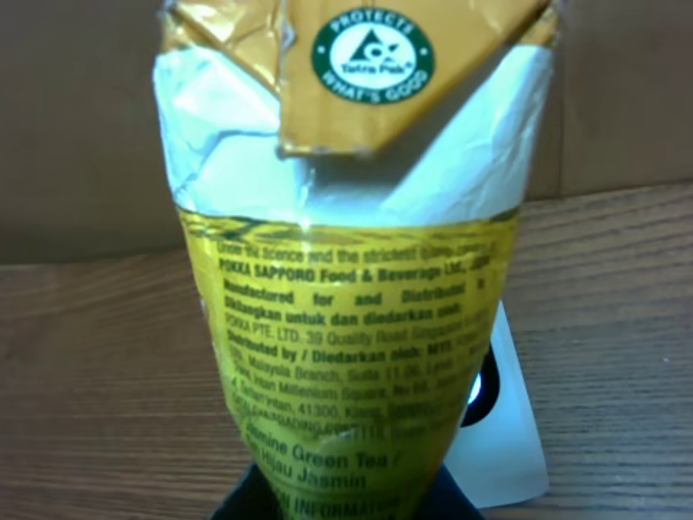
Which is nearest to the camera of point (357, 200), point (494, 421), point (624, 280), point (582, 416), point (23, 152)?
point (357, 200)

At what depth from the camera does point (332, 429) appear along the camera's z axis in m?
0.063

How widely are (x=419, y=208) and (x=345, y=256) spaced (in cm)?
1.2

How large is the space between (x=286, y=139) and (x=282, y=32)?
0.048ft

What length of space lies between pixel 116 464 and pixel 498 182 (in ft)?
0.968

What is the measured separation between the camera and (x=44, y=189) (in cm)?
31.2

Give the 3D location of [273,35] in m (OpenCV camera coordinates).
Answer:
(-0.010, -0.030, 0.062)

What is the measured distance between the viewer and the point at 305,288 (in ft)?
0.200

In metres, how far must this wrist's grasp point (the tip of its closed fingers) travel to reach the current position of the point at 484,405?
0.078

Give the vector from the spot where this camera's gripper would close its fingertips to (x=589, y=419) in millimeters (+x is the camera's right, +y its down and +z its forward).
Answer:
(106, 35, 108)

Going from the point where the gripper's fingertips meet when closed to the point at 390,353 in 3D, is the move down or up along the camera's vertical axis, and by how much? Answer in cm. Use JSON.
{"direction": "up", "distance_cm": 2.2}

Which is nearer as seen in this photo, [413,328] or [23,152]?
[413,328]

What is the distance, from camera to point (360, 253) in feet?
0.198

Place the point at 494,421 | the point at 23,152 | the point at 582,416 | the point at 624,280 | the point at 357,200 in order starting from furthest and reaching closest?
the point at 23,152
the point at 624,280
the point at 582,416
the point at 494,421
the point at 357,200

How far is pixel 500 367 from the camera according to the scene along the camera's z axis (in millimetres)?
159

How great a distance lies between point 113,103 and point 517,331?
0.234m

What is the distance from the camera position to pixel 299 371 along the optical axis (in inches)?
2.45

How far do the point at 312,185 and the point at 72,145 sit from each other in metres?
0.264

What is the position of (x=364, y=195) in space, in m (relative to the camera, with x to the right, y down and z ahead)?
(0.002, -0.008, 0.061)

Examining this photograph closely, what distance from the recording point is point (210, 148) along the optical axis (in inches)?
2.52

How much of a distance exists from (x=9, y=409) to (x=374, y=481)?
0.367 metres

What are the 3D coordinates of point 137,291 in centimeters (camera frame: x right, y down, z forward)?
(-15.2, 2.3, 34.1)

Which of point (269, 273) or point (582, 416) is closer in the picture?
point (269, 273)

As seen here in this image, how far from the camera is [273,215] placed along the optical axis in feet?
0.203

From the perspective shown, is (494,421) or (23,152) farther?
(23,152)

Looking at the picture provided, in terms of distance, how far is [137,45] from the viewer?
20.5 centimetres

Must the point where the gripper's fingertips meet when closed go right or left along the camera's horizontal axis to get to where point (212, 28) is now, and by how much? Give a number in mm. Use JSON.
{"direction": "left", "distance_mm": 18}
